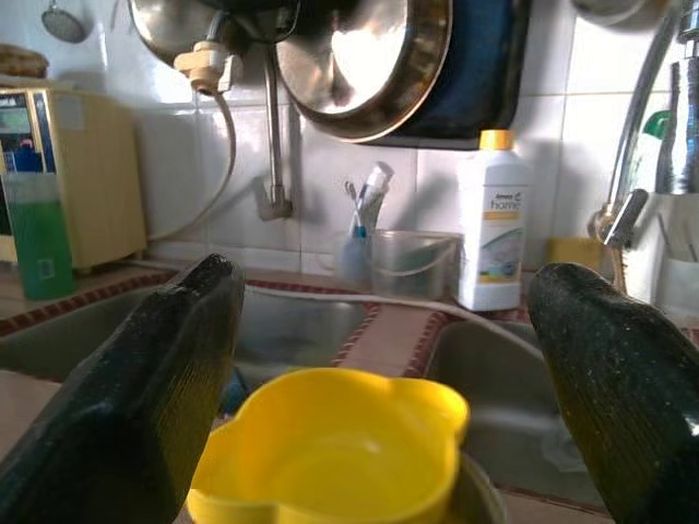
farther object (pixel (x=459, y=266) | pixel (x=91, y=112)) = pixel (x=91, y=112)
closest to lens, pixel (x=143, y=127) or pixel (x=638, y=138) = pixel (x=638, y=138)
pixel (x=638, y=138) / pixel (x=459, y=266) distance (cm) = 25.5
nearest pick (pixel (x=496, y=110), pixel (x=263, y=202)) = pixel (x=496, y=110)
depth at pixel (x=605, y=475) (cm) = 7.3
